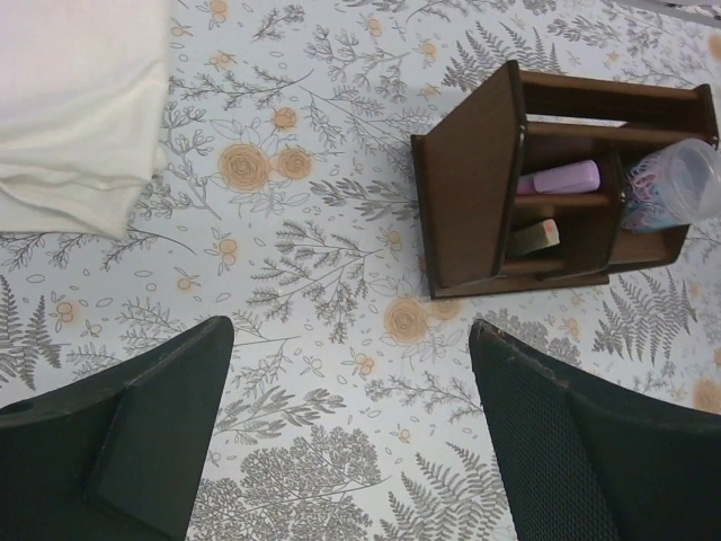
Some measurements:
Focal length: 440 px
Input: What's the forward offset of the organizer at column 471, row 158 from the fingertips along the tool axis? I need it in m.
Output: 0.184
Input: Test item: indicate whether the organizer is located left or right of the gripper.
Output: right
